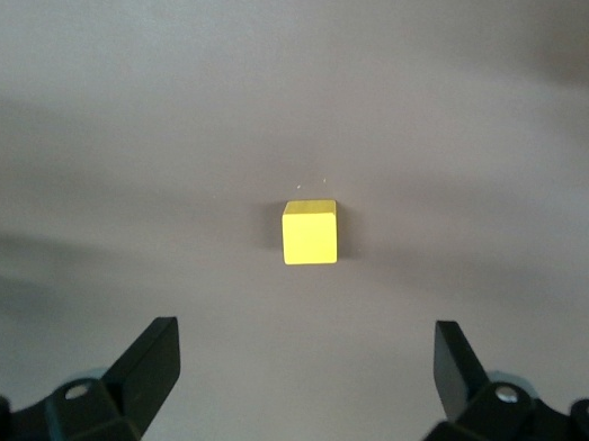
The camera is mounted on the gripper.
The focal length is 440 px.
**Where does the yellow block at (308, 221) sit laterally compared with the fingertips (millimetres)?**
16 millimetres to the left

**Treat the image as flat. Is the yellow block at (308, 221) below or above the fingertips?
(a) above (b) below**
(a) above

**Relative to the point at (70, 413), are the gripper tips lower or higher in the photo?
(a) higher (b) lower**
(a) higher

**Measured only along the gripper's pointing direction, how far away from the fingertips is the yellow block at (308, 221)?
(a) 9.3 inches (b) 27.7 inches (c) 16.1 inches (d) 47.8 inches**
(a) 9.3 inches

